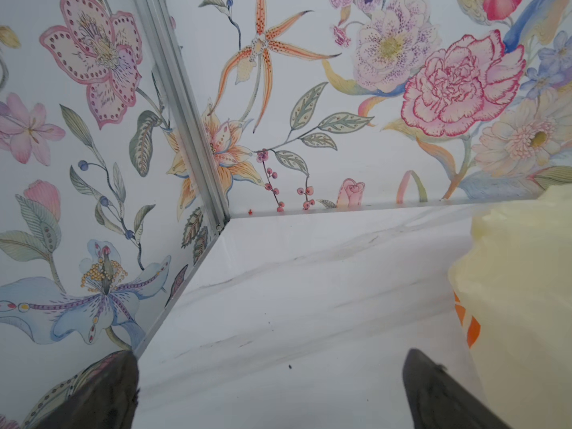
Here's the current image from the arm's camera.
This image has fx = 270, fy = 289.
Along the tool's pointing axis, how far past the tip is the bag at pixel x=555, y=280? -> 4.8 centimetres
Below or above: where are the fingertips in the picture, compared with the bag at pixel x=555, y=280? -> below
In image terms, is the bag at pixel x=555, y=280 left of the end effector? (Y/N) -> N
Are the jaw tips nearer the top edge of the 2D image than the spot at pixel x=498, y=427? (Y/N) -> Y
